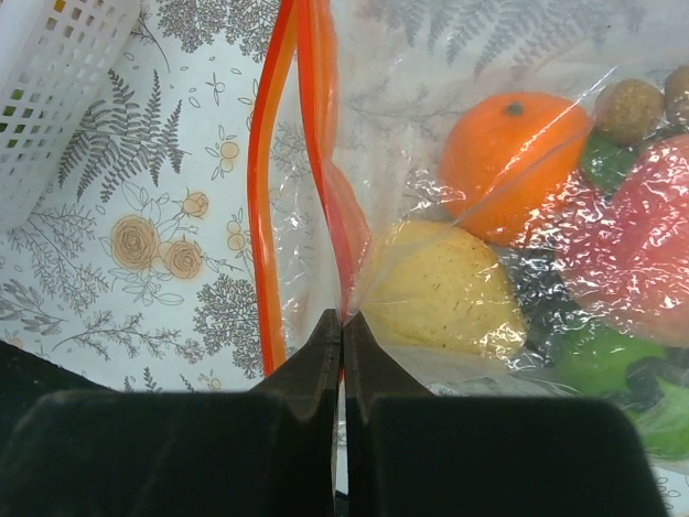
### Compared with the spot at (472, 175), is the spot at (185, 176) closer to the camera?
no

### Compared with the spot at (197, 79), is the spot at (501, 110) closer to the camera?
yes

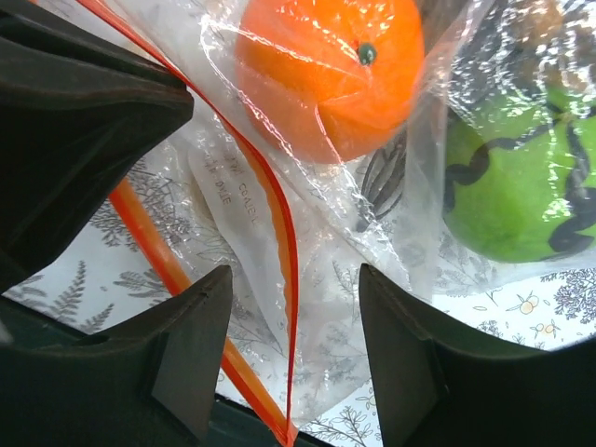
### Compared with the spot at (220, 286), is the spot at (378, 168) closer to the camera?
no

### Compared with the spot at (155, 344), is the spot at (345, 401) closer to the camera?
no

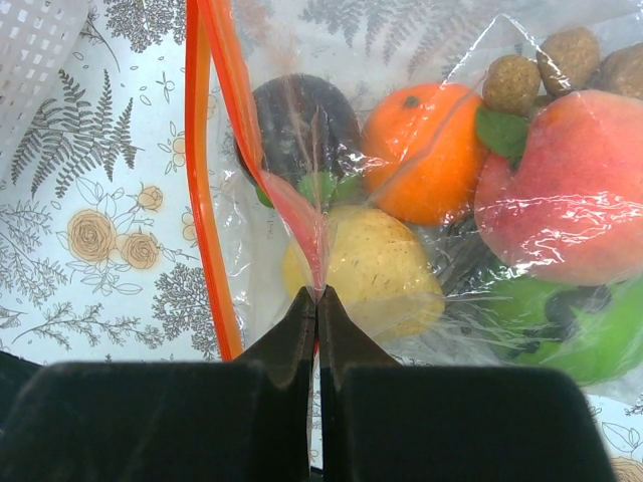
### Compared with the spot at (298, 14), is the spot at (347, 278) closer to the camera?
yes

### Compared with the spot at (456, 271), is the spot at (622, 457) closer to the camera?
no

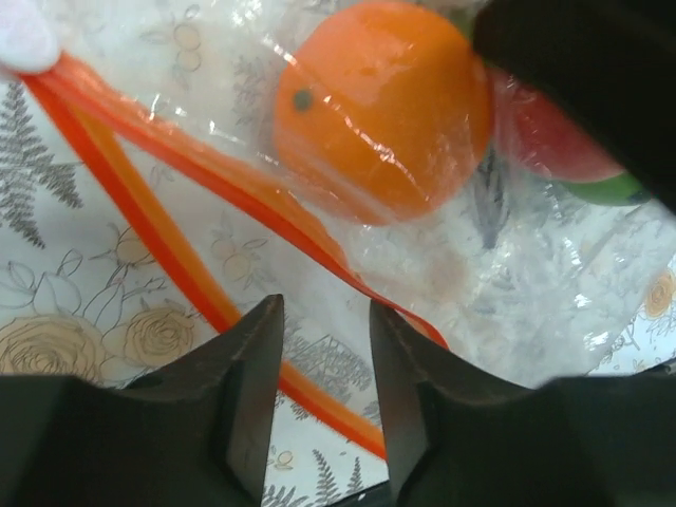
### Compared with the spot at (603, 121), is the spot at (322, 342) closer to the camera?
no

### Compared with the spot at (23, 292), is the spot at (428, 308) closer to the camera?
no

